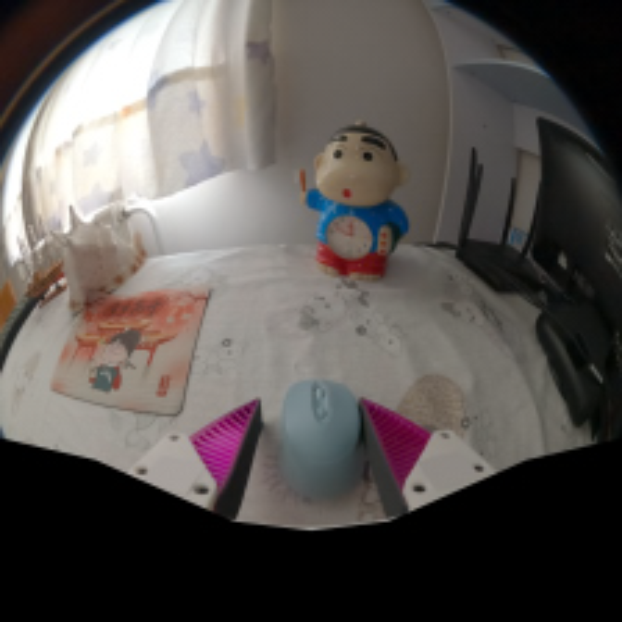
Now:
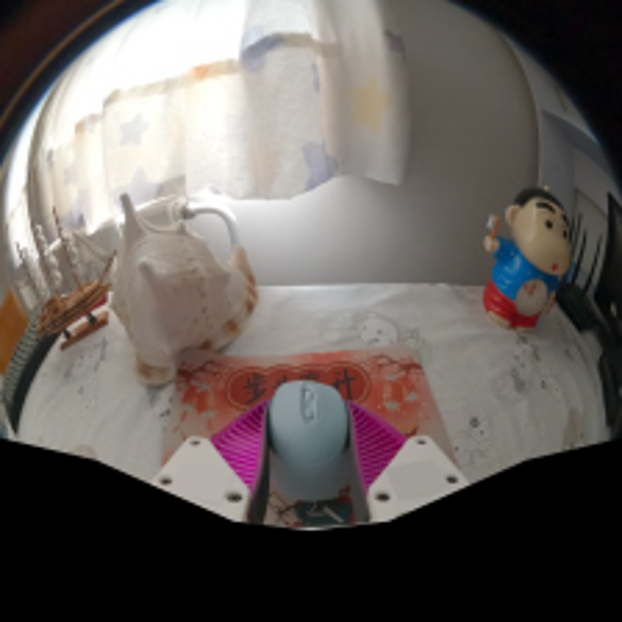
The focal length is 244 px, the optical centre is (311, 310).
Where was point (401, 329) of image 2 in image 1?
[215, 275]
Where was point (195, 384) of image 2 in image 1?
[90, 310]
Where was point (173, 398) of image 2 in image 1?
[80, 317]
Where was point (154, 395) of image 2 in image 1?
[74, 317]
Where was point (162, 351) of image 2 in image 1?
[77, 290]
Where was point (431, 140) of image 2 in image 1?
[306, 124]
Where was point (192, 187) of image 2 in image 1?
[126, 194]
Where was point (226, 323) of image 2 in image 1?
[115, 277]
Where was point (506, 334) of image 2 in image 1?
[324, 279]
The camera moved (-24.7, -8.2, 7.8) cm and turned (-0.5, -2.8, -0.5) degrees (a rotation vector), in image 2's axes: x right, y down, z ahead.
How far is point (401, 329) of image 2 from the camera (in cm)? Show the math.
Same point in image 1: (215, 275)
Lens distortion: too large to triangulate
Depth by eye ≈ 28.7 cm
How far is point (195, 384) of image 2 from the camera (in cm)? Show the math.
Same point in image 1: (90, 310)
Lens distortion: too large to triangulate
Depth by eye ≈ 22.5 cm
